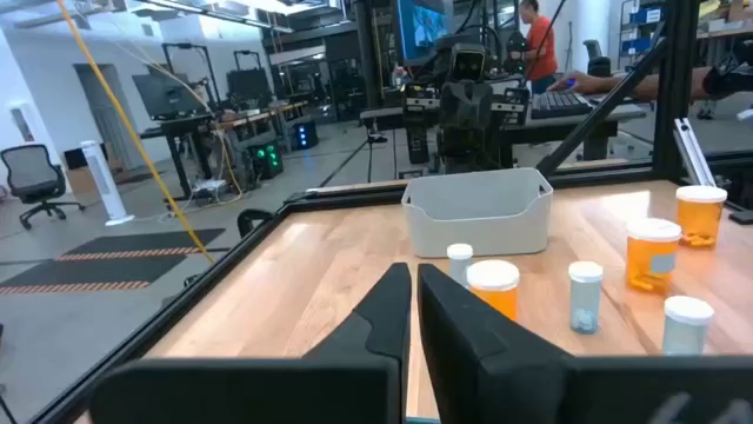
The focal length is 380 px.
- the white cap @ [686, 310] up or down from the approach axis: down
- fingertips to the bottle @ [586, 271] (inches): 10.8
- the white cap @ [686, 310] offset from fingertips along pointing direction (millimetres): 127
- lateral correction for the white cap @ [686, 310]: right
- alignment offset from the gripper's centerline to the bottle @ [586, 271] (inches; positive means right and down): (6.6, 4.0)
